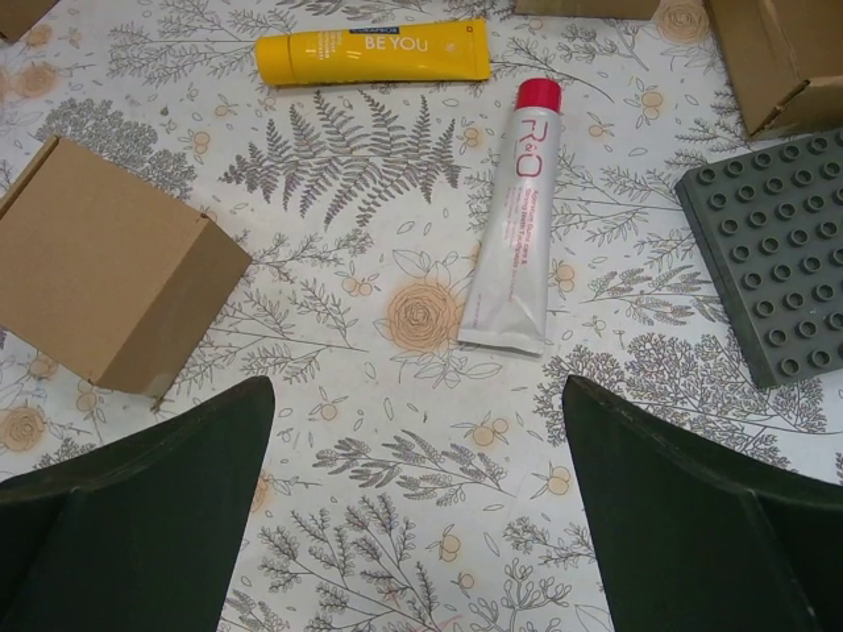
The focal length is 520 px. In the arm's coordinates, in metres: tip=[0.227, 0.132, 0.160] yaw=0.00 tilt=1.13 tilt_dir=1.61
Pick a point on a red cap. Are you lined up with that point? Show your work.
Red cap: at (536, 92)
Going straight down, the gripper lands at: (445, 421)
Error right in the image ≈ 0.058 m
Error up in the image ≈ 0.187 m
Image right, in the arm's axes = (cos(yaw), sin(yaw)) = (cos(0.00), sin(0.00)) = (1.000, 0.000)
Image up, in the arm's axes = (-sin(yaw), cos(yaw)) = (0.000, 1.000)
Move = error right × image right + error up × image up = 0.058 × (1.000, 0.000) + 0.187 × (0.000, 1.000) = (0.058, 0.187) m
Target = tip + move = (0.227, 0.132) + (0.058, 0.187) = (0.285, 0.319) m
Length of the move = √(0.058² + 0.187²) = 0.196 m
Lined up (within 0.02 m)? 0.196 ≥ 0.02, so no
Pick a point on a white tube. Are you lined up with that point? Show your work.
White tube: at (505, 315)
Going straight down, the gripper lands at: (445, 421)
Error right in the image ≈ 0.035 m
Error up in the image ≈ 0.058 m
Image right, in the arm's axes = (cos(yaw), sin(yaw)) = (cos(0.00), sin(0.00)) = (1.000, 0.000)
Image up, in the arm's axes = (-sin(yaw), cos(yaw)) = (0.000, 1.000)
Move = error right × image right + error up × image up = 0.035 × (1.000, 0.000) + 0.058 × (0.000, 1.000) = (0.035, 0.058) m
Target = tip + move = (0.227, 0.132) + (0.035, 0.058) = (0.262, 0.190) m
Length of the move = √(0.035² + 0.058²) = 0.068 m
Lined up (within 0.02 m)? 0.068 ≥ 0.02, so no
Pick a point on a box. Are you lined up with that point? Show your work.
Box: at (119, 275)
Going straight down, the gripper lands at: (445, 421)
Error right in the image ≈ -0.163 m
Error up in the image ≈ 0.070 m
Image right, in the arm's axes = (cos(yaw), sin(yaw)) = (cos(0.00), sin(0.00)) = (1.000, 0.000)
Image up, in the arm's axes = (-sin(yaw), cos(yaw)) = (0.000, 1.000)
Move = error right × image right + error up × image up = -0.163 × (1.000, 0.000) + 0.070 × (0.000, 1.000) = (-0.163, 0.070) m
Target = tip + move = (0.227, 0.132) + (-0.163, 0.070) = (0.064, 0.202) m
Length of the move = √((-0.163)² + 0.070²) = 0.177 m
Lined up (within 0.02 m)? 0.177 ≥ 0.02, so no
